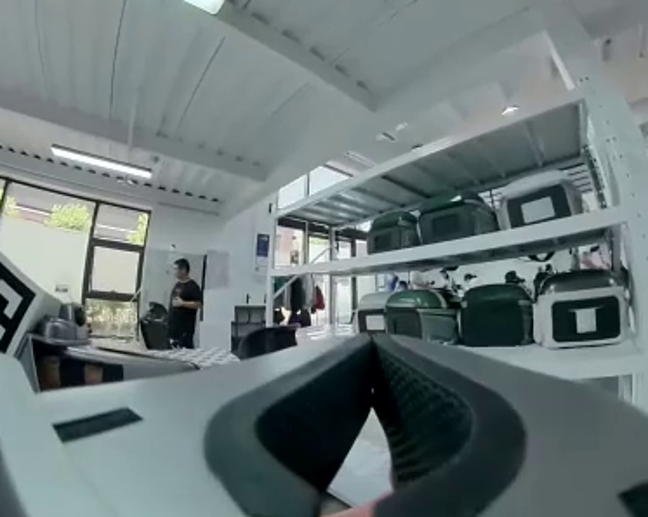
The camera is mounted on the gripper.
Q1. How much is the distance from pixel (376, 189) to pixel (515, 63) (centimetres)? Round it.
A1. Close to 128 centimetres.

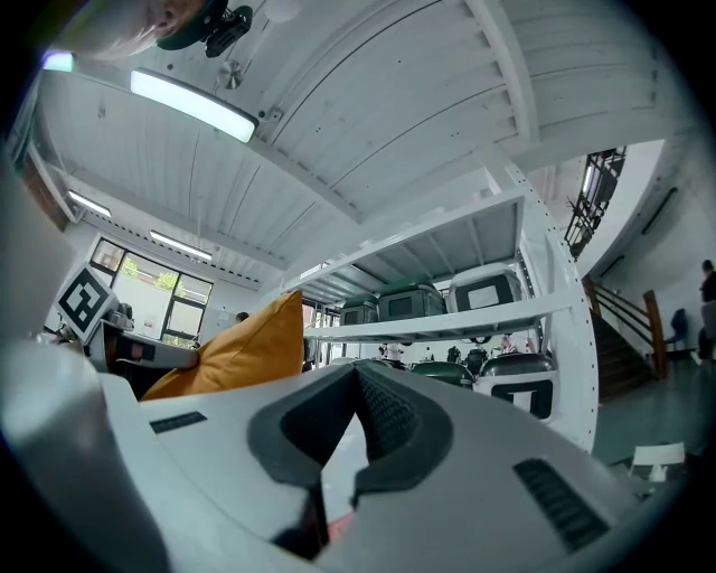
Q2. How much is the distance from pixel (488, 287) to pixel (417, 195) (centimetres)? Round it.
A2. Close to 126 centimetres.

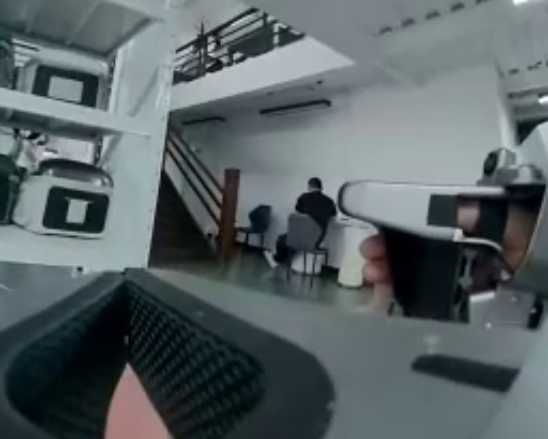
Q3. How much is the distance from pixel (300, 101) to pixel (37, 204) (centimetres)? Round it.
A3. Close to 465 centimetres.

